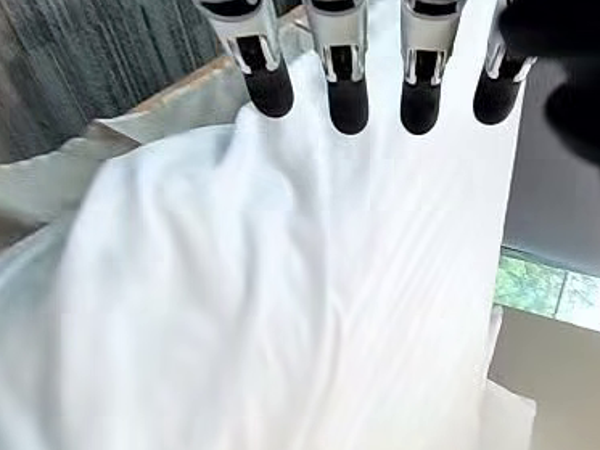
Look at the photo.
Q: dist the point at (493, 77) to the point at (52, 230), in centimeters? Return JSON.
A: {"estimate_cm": 29.4}
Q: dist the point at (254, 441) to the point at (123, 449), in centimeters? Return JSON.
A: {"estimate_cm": 8.1}
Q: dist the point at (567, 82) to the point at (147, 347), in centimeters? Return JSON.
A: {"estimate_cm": 29.0}
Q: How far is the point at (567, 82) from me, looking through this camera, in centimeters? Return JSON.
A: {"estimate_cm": 5.8}
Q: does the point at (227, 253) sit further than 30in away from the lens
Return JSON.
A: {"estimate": false}
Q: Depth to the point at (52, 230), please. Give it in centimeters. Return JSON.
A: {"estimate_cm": 35.0}
